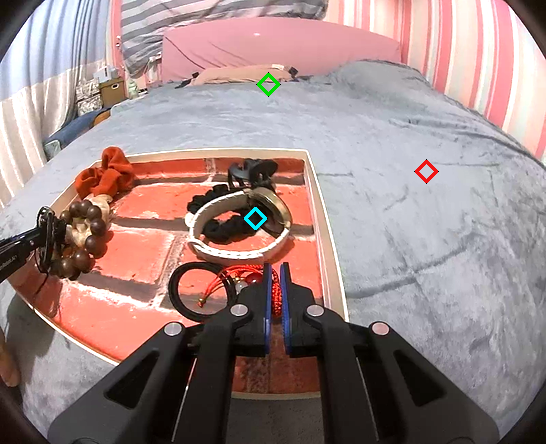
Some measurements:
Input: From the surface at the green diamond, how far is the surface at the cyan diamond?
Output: 105.4 cm
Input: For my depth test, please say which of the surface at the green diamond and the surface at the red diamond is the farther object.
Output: the surface at the green diamond
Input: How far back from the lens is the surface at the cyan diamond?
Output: 17.2 cm
